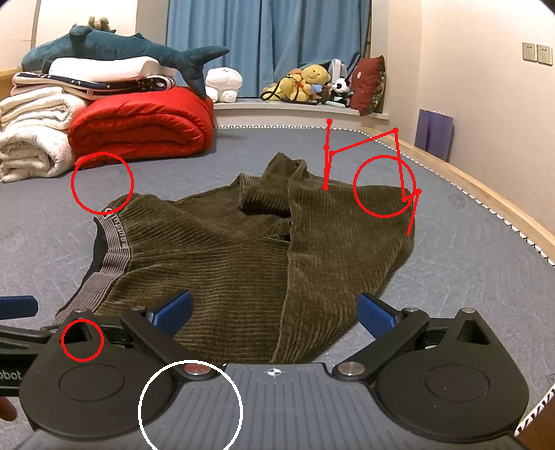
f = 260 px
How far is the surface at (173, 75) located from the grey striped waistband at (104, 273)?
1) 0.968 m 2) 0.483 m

1

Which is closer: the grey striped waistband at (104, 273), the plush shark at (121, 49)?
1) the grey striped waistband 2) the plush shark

1

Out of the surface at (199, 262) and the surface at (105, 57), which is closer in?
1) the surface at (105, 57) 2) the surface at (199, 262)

2

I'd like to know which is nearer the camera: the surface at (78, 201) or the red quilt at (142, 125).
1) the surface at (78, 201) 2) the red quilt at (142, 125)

1

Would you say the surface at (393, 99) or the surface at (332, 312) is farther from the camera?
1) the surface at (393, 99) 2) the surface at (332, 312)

1

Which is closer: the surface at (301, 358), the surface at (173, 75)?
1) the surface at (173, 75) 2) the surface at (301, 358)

2

